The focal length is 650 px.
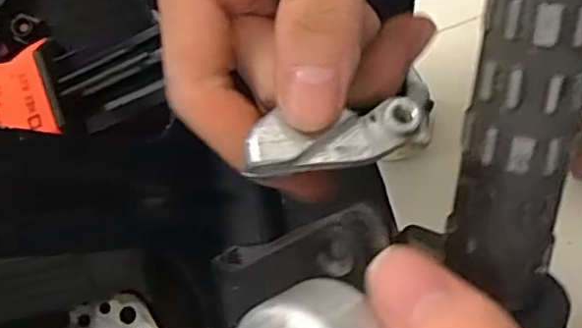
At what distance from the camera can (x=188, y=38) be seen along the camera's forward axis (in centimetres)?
16.7

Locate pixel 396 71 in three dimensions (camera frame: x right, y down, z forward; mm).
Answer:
(29, -26, 178)

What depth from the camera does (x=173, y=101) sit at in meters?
0.173

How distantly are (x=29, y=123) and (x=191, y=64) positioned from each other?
0.355ft

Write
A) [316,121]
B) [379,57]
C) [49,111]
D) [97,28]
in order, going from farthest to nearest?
[97,28], [49,111], [379,57], [316,121]

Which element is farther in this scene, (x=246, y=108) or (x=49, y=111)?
(x=49, y=111)

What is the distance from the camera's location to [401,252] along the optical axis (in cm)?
13.6

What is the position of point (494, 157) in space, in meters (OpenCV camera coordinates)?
(0.041, -0.001, 0.131)

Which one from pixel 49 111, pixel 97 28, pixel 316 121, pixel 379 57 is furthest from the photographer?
pixel 97 28

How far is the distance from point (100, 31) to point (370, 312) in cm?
20.1

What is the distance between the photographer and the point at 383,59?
0.582 feet

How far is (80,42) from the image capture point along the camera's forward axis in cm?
28.5

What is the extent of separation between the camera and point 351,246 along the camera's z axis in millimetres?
160

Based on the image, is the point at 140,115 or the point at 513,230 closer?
the point at 513,230

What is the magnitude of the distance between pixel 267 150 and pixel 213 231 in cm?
9.1

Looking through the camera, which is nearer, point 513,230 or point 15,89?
point 513,230

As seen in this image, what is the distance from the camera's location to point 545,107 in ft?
0.409

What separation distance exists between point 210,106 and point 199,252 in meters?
0.084

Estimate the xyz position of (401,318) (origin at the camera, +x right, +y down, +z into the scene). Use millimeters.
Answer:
(22, 32, 133)

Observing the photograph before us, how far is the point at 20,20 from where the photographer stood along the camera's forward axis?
0.904 ft

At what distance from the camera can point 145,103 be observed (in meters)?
0.255

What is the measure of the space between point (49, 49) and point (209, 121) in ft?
0.416
